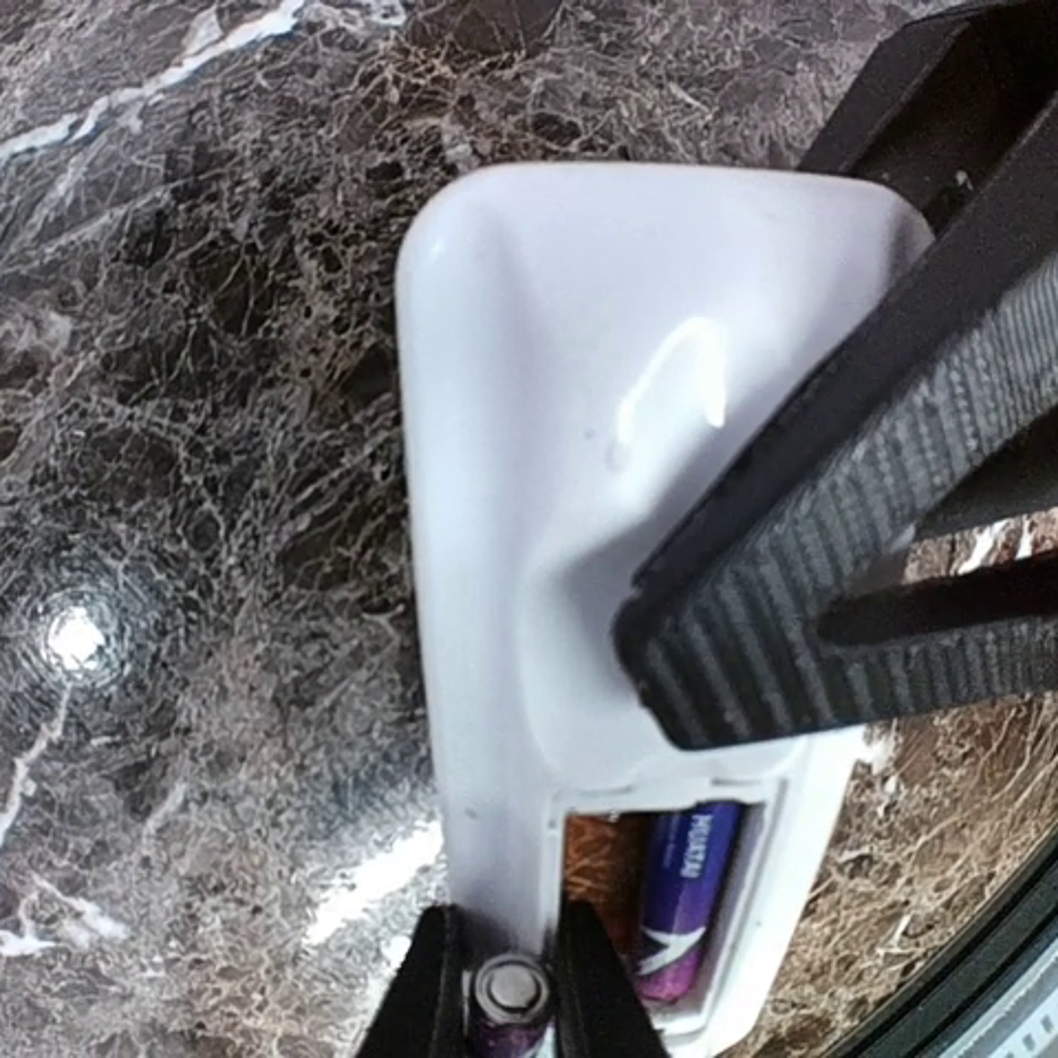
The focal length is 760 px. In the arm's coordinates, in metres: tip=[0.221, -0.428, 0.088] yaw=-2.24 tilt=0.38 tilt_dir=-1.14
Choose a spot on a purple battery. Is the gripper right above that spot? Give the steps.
Purple battery: pixel (691, 843)
Where the gripper would land: (510, 933)
Error right in the picture ≈ 0.017 m
Error up in the picture ≈ 0.020 m
Picture right, in the arm's axes = (cos(yaw), sin(yaw)) = (cos(-2.24), sin(-2.24)) = (-0.620, -0.784)
Picture up, in the arm's axes = (-sin(yaw), cos(yaw)) = (0.784, -0.620)
Move = error right × picture right + error up × picture up = 0.017 × (-0.620, -0.784) + 0.020 × (0.784, -0.620) = (0.005, -0.026) m
Goal = tip + move = (0.221, -0.428) + (0.005, -0.026) = (0.226, -0.454) m
Distance to move = √(0.005² + (-0.026)²) = 0.026 m
Lined up (within 0.02 m)? 0.026 ≥ 0.02, so no
